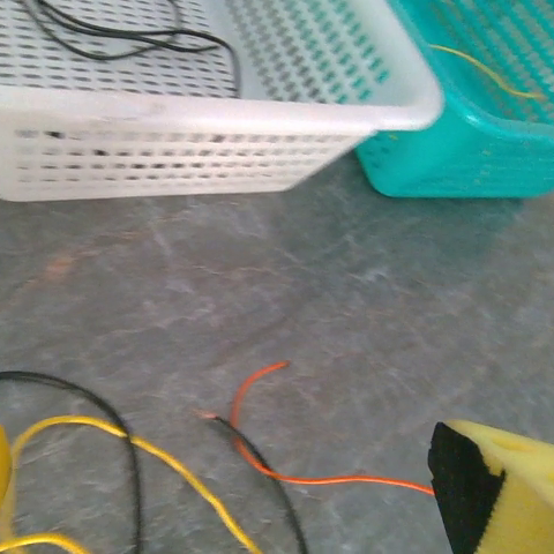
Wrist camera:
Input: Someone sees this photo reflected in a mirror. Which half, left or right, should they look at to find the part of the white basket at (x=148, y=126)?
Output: Right.
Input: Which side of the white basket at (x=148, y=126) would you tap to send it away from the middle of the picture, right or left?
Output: Right.
